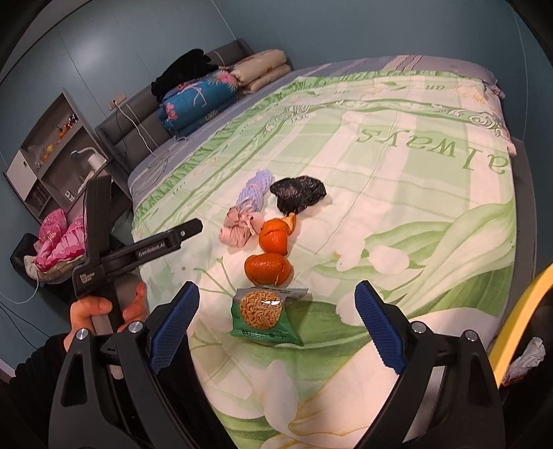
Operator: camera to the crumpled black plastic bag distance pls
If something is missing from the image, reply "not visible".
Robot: 31.8 centimetres from the camera.
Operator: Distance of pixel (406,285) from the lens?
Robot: Estimated at 19.6 centimetres.
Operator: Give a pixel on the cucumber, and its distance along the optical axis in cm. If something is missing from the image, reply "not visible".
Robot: not visible
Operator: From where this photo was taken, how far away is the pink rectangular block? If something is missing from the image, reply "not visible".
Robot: not visible
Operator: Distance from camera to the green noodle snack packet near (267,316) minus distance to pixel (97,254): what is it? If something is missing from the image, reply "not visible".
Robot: I'd say 5.9 centimetres.
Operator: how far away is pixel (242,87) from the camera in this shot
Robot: 151.8 centimetres from the camera.
